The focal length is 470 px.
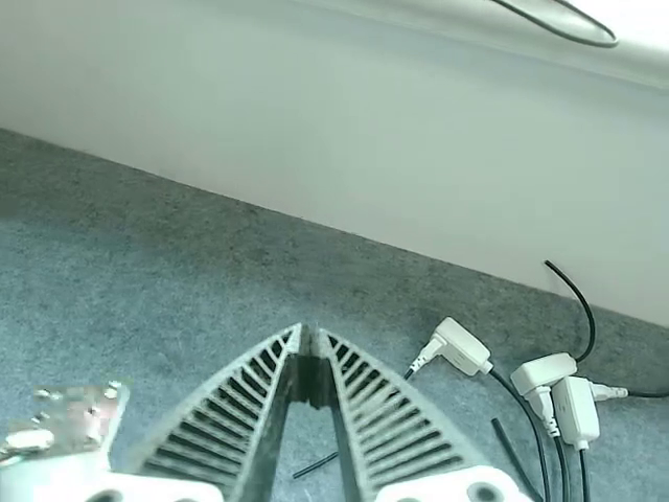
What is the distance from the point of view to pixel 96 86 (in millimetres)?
469

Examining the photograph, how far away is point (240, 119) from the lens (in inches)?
17.34

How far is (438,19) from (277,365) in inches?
10.18

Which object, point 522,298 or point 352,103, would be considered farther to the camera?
point 522,298

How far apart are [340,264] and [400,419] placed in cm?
38.8

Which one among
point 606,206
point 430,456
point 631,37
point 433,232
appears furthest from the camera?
point 433,232

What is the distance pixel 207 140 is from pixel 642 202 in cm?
39.3

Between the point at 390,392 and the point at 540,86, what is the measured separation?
0.294 metres

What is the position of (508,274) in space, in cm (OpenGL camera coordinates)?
(16.4, -2.3, -47.7)

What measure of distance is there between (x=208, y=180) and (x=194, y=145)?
4.6cm

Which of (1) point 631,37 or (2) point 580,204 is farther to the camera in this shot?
(2) point 580,204

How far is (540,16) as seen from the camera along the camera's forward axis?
0.274 m

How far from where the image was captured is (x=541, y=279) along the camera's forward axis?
46.7 centimetres

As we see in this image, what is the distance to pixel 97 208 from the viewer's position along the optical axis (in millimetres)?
507

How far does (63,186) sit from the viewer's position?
0.524m

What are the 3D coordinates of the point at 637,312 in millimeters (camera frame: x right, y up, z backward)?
(282, -59, -459)

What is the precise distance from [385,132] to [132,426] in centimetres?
31.1

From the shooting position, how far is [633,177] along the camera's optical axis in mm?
357

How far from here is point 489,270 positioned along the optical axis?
1.580ft

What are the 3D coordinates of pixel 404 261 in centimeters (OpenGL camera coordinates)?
(6.0, -1.1, -48.8)

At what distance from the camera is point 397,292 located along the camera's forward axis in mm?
465

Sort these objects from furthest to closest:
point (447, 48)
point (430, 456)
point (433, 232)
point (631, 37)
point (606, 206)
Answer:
point (433, 232) > point (606, 206) > point (447, 48) > point (631, 37) > point (430, 456)
